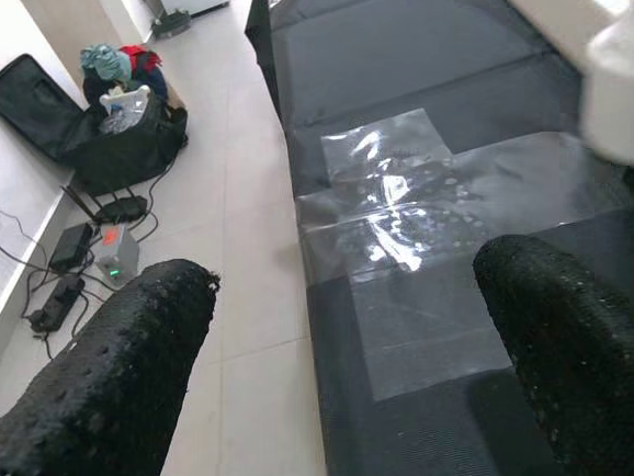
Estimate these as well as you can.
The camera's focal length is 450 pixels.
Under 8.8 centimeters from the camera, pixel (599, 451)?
yes
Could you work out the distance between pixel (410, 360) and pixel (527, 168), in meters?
I'd say 0.106 meters.
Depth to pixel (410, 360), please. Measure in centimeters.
I'd estimate 14.5 centimeters.
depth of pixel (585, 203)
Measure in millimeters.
172 millimeters from the camera.
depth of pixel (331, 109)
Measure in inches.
Somewhere near 11.3 inches.
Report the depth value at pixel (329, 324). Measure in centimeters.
16.7 centimeters.
